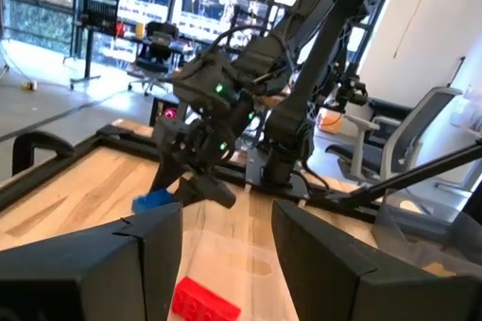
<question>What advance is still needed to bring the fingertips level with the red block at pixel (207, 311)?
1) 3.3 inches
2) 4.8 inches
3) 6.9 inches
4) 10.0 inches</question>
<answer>2) 4.8 inches</answer>
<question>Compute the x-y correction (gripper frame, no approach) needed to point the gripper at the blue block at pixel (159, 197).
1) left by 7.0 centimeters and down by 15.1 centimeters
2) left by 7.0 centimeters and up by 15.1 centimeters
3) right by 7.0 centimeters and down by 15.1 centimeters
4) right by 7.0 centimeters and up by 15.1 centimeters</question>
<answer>1) left by 7.0 centimeters and down by 15.1 centimeters</answer>
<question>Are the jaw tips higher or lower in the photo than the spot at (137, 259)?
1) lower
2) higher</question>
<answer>2) higher</answer>
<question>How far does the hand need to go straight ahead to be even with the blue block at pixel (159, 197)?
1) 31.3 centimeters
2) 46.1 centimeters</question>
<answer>1) 31.3 centimeters</answer>
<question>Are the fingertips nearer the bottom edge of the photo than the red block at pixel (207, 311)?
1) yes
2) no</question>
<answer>2) no</answer>
